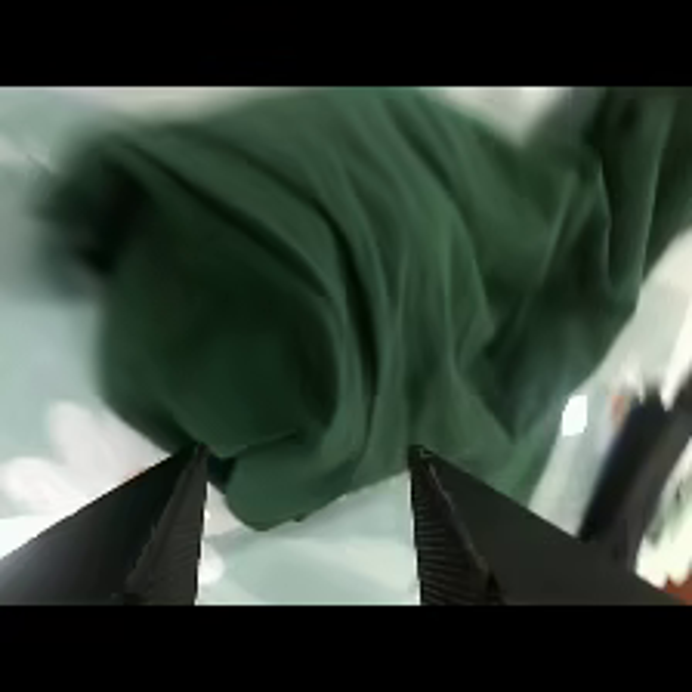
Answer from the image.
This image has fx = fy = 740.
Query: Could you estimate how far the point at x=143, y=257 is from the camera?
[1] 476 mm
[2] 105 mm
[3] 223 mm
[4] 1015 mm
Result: [3] 223 mm
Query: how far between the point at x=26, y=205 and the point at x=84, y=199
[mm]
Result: 17 mm.
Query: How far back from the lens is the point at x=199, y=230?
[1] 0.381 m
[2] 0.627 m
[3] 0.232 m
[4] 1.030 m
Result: [3] 0.232 m
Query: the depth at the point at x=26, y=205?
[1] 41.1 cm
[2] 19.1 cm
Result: [2] 19.1 cm
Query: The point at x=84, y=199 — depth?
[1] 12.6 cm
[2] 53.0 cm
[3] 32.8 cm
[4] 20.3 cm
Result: [4] 20.3 cm
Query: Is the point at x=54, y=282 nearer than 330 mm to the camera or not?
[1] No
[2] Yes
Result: [2] Yes
